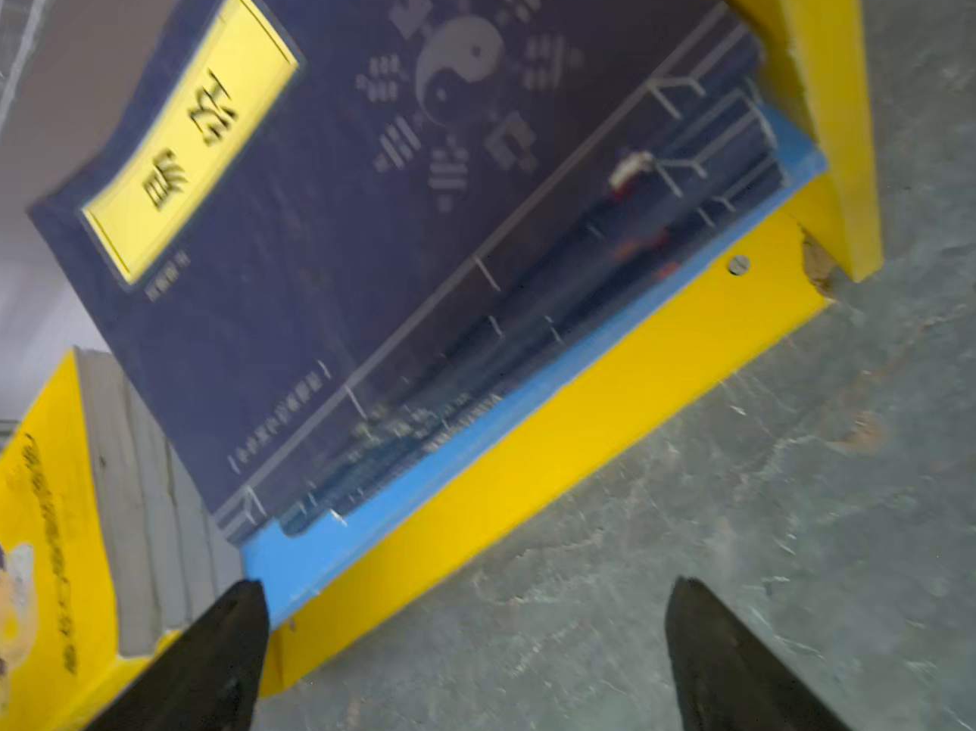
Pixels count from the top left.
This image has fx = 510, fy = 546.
1. Taking x to grow rightward, would the offset dx = x_centre - x_object for the cartoon boy be positive or negative?
Positive.
2. Turn this picture through a half turn: is the cartoon boy then on the right or left of it?
Right.
3. If a curtain were drawn across the photo starting from the left edge, would the book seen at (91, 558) be hidden before the centre is?
Yes.
